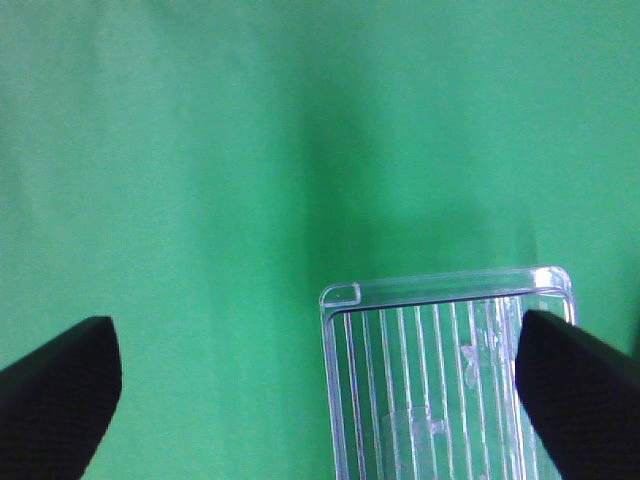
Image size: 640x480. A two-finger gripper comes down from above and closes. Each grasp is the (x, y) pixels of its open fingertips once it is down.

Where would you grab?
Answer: [[431, 258], [432, 317]]

